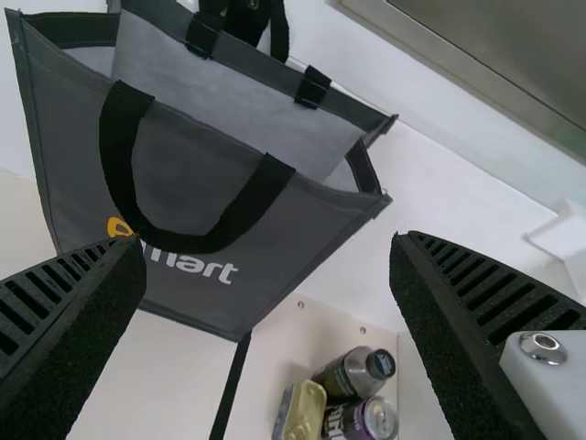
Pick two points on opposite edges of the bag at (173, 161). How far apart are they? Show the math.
True size ≈ 29.5 cm
Edge pixels: (20, 87), (341, 243)
Apparent size = √((341 − 20)² + (243 − 87)²) = 357 px
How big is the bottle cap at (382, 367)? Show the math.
True size ≈ 3.7 cm
Edge pixels: (373, 352), (388, 377)
Apparent size = √((388 − 373)² + (377 − 352)²) = 29 px
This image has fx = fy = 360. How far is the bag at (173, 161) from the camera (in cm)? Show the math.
Distance = focal length × true size / apparent size = 360 × 29.5 / 357 = 29.7 cm
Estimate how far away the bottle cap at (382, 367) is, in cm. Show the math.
Distance = focal length × true size / apparent size = 360 × 3.7 / 29 = 45.9 cm
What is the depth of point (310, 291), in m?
0.685
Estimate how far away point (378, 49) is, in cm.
49.3
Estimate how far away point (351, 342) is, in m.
0.687
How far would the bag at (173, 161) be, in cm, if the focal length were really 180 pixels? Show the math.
Distance = focal length × true size / apparent size = 180 × 29.5 / 357 = 14.9 cm
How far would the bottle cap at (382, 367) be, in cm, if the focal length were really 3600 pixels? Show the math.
Distance = focal length × true size / apparent size = 3600 × 3.7 / 29 = 459.3 cm
